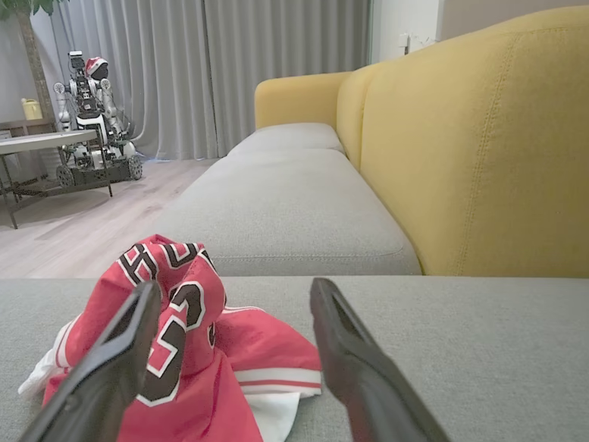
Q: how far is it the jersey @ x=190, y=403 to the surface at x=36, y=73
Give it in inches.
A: 150.2 inches
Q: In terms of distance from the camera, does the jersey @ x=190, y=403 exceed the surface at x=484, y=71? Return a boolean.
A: false
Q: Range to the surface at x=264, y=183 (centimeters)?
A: 99.9 centimeters
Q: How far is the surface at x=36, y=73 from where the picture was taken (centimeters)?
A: 301.9 centimeters
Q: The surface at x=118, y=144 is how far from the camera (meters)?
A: 2.970 meters
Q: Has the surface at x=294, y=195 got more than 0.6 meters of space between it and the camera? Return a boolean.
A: true
